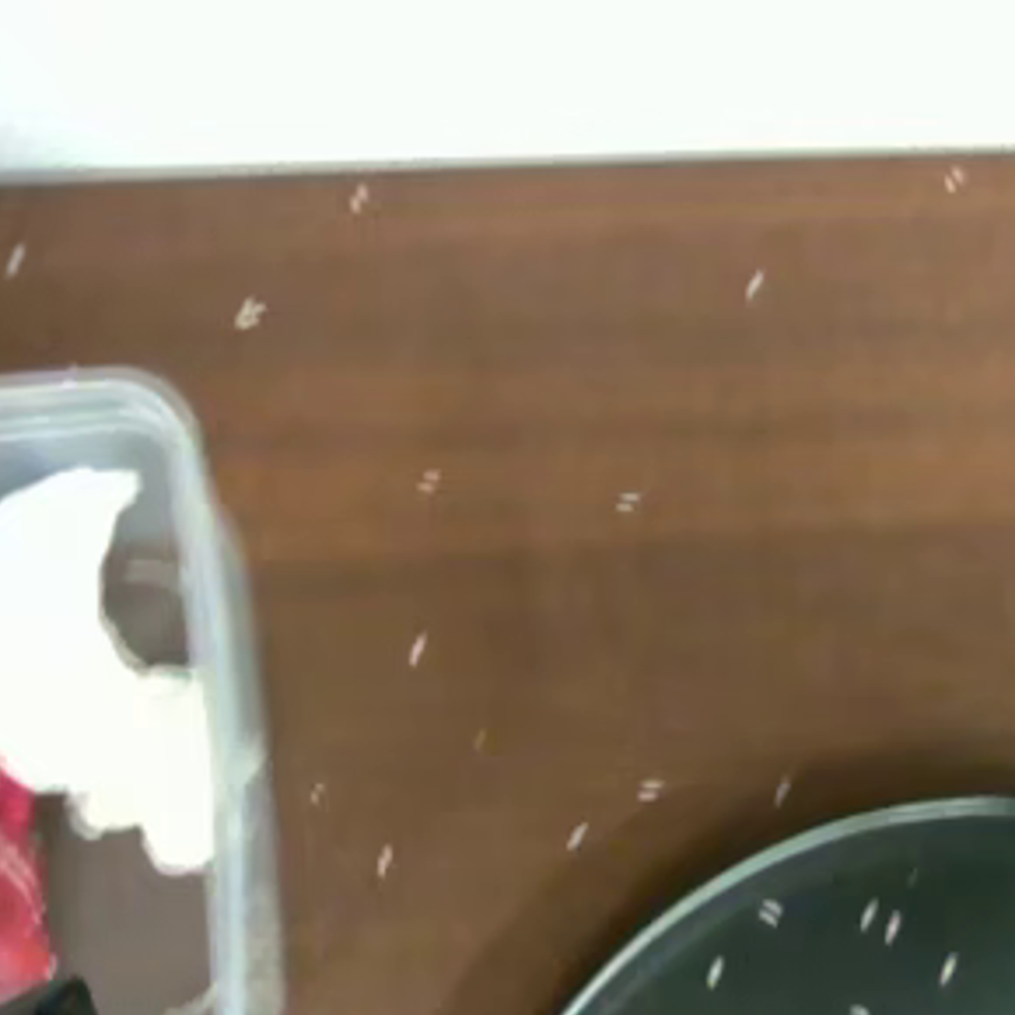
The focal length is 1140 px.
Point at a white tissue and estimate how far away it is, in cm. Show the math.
Location: (85, 719)
Opposite edges: (14, 494), (113, 826)
Size in the image = √((113 - 14)² + (826 - 494)²) = 346 px
Real size ≈ 10.1 cm
Depth = focal length · real size / size in the image = 1140 · 10.1 / 346 = 33.3 cm
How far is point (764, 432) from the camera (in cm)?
40.8
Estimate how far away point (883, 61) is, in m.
0.393
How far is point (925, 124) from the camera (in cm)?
42.8
